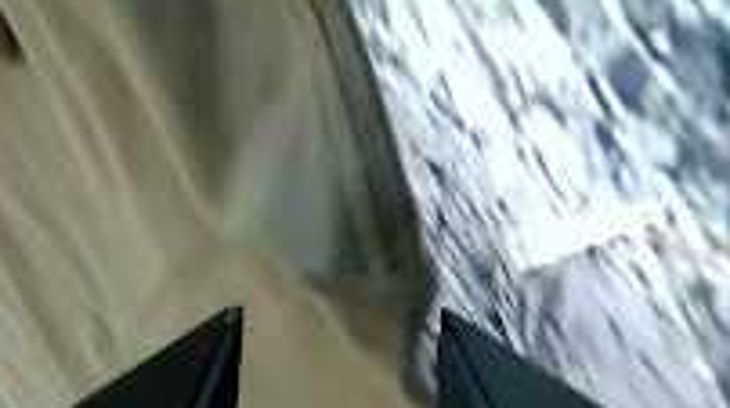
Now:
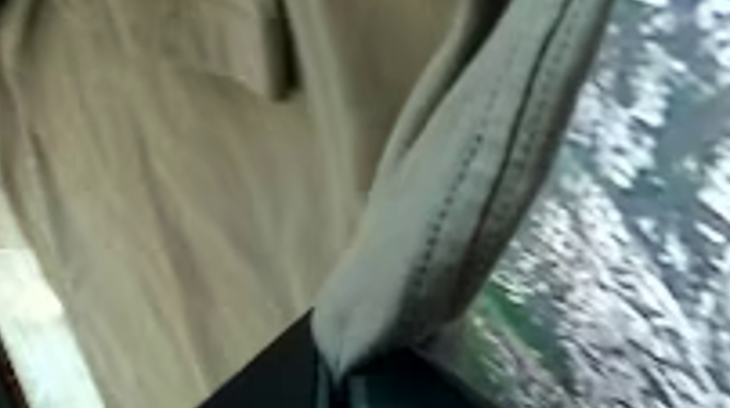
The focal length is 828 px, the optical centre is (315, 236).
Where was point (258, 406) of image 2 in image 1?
on the gripper
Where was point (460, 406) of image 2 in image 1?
on the gripper
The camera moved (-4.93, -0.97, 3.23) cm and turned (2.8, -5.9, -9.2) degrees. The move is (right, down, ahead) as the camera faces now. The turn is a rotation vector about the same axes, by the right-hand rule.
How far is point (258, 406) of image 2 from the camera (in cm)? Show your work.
Same point in image 1: it moves with the camera, so can't triangulate
Estimated depth: about 11.7 cm
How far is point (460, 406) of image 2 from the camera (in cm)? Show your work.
Same point in image 1: it moves with the camera, so can't triangulate
Estimated depth: about 12.0 cm
